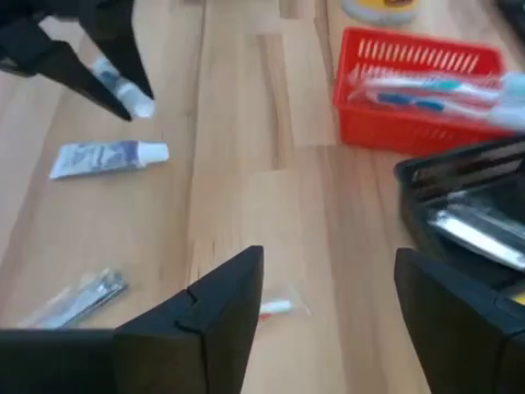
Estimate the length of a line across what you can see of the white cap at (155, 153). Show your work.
Physical size ≈ 2.5 cm
Opposite edges: (138, 153), (168, 153)
Apparent size = 168 − 138 = 30 px
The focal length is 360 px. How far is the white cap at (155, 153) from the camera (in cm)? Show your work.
Distance from the camera = focal length × physical size / apparent size = 360 × 2.5 / 30 = 30.0 cm
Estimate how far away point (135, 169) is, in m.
0.32
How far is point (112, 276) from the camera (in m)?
0.26
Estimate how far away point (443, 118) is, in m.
0.31
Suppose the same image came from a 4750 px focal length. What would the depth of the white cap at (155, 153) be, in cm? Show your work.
Distance from the camera = focal length × physical size / apparent size = 4750 × 2.5 / 30 = 395.8 cm
